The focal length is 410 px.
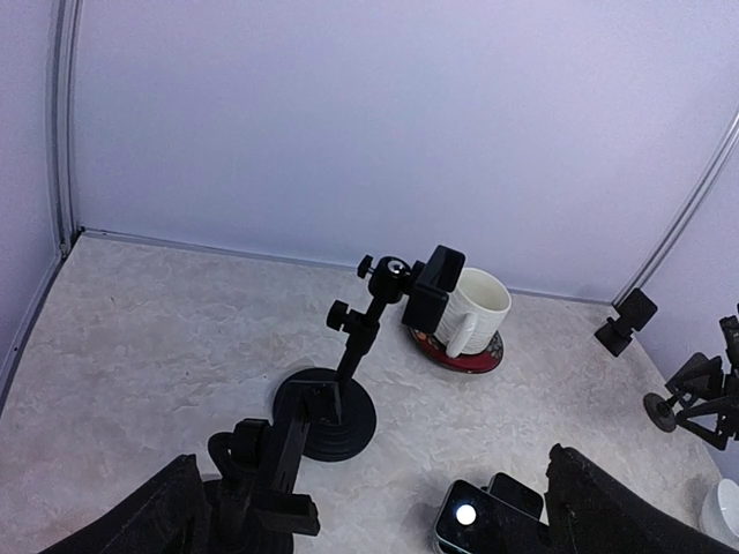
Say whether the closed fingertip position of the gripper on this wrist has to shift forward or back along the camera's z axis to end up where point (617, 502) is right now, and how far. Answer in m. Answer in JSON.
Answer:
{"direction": "back", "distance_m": 0.031}

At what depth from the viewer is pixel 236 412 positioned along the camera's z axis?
0.386 metres

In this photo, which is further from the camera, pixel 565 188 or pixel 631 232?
pixel 631 232

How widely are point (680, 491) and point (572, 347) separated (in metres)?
0.340

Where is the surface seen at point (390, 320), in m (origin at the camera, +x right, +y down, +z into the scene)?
(0.029, 0.061, 0.581)

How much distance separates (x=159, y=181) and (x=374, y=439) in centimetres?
42.8

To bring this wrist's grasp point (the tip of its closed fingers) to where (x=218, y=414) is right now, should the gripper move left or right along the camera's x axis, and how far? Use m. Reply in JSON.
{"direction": "left", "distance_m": 0.155}

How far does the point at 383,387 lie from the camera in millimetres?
481

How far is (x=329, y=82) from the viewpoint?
46.6 cm

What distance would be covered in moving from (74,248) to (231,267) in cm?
23.6

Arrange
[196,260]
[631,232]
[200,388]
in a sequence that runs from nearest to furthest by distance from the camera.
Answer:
[200,388], [196,260], [631,232]

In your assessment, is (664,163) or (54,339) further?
(664,163)

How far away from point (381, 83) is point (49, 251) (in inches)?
19.76

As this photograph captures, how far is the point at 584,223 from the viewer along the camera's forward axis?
715 mm

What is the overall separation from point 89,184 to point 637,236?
1040mm

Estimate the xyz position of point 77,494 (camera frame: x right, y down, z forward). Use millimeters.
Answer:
(-255, 189, 255)

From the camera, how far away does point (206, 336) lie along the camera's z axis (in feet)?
1.466

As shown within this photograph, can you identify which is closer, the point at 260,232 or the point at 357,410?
the point at 357,410

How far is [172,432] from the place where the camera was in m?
0.343

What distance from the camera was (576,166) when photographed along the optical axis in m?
0.626

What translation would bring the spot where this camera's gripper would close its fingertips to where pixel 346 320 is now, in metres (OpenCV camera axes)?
(-0.021, -0.015, 0.240)

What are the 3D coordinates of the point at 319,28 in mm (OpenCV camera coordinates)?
(-61, -294, 418)

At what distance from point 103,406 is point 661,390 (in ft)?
3.092

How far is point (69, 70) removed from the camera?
351mm

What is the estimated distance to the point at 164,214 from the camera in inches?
20.71

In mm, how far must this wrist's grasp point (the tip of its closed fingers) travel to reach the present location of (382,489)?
323

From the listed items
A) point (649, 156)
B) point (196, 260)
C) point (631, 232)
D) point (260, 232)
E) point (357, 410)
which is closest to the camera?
point (357, 410)
